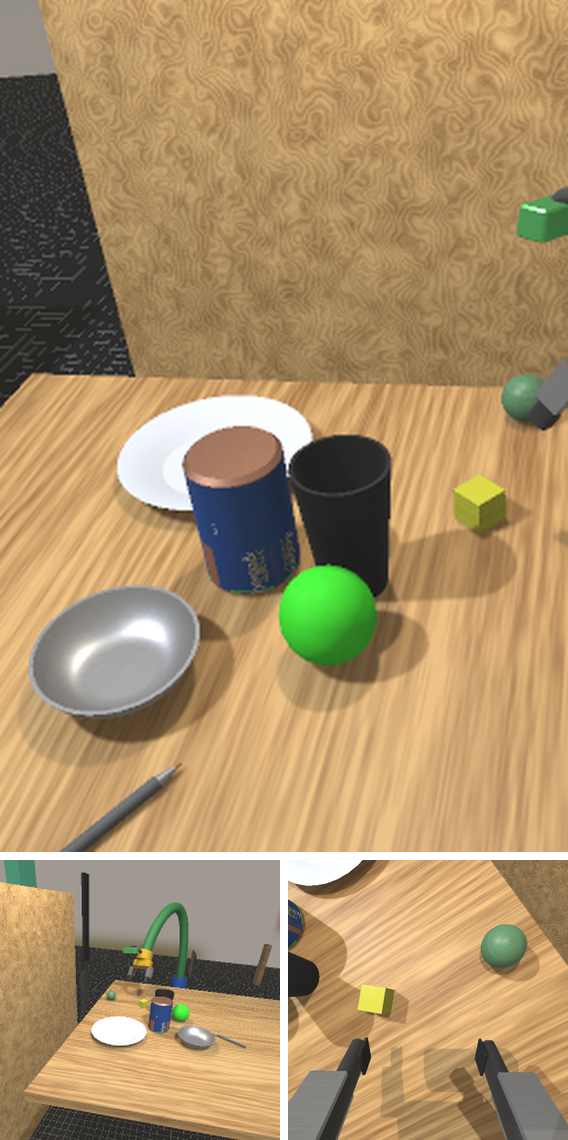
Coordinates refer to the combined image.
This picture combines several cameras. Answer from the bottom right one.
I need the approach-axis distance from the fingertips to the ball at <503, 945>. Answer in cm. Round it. In the pointing direction, the distance still to close between the jaws and the ball at <503, 945> is 7cm.
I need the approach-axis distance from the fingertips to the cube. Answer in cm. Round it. In the pointing direction, the distance still to close between the jaws and the cube is 7cm.
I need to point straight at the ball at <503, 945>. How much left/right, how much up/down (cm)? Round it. Lining up the fingers on the ball at <503, 945> means moving them 7cm right and 6cm up.
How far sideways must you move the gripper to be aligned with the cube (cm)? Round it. The off-center distance of the cube from the gripper centerline is 5cm left.
